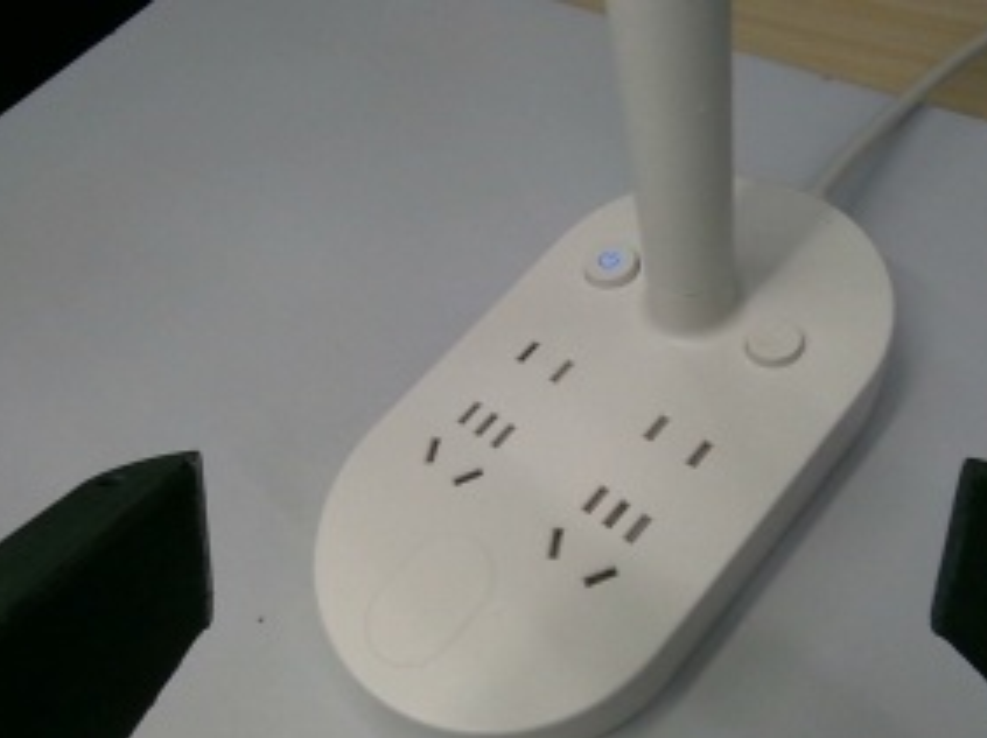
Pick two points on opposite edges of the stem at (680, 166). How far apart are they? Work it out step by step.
Actual size ≈ 2.0 cm
Edge pixels: (633, 168), (731, 164)
Size in pixels = sqrt((731 - 633)^2 + (168 - 164)^2) = 98 px
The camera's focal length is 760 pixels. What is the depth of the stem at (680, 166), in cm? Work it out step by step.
Distance from the camera = focal length * actual size / size in pixels = 760 * 2.0 / 98 = 15.5 cm
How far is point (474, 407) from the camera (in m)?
0.21
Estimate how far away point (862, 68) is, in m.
0.31
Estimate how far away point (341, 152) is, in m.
0.34
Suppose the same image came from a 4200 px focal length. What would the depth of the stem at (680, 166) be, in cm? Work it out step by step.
Distance from the camera = focal length * actual size / size in pixels = 4200 * 2.0 / 98 = 85.7 cm
